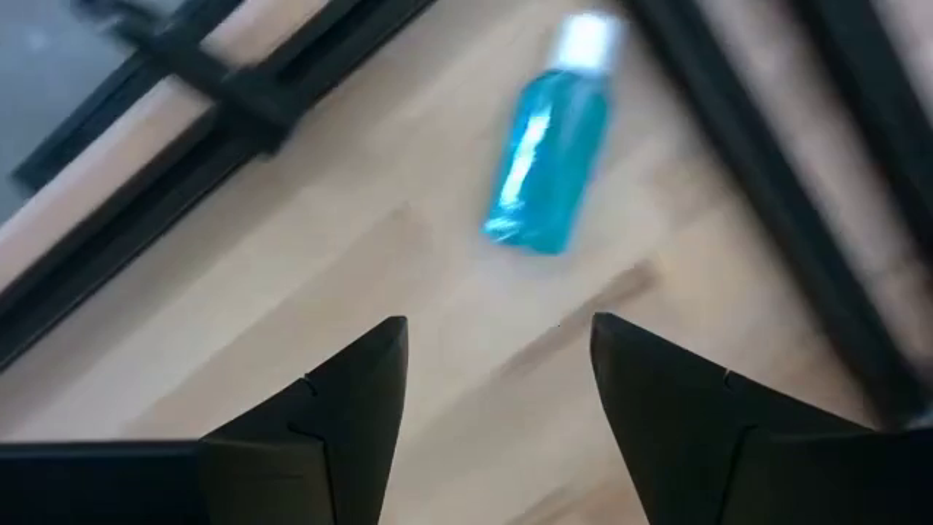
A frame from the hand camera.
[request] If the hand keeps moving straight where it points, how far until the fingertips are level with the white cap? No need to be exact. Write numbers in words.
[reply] four inches
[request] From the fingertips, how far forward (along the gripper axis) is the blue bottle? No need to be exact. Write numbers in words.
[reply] four inches
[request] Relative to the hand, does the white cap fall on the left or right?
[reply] right
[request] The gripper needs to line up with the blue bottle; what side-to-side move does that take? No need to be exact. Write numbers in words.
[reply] right one inch
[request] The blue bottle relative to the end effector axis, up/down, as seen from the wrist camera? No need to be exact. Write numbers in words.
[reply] up two inches
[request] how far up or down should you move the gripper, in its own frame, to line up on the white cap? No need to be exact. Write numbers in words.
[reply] up three inches
